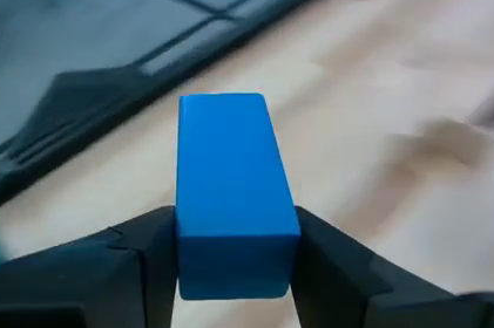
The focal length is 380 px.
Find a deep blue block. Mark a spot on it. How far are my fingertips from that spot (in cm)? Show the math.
Where the fingertips would meet: at (227, 227), depth ≈ 11.0 cm
Deep blue block: at (239, 232), depth ≈ 8.8 cm
Ahead = object depth − fingertip depth = 8.8 − 11.0 = -2.2 cm
Right of the fingertips ≈ 0.1 cm
Down from the fingertips ≈ -0.2 cm
Distance = √(ahead² + right² + down²) = √((-2.2)² + 0.1² + (-0.2)²) = 2.2 cm
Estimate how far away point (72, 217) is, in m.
0.30
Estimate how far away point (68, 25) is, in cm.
251.2
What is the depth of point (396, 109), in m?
0.30
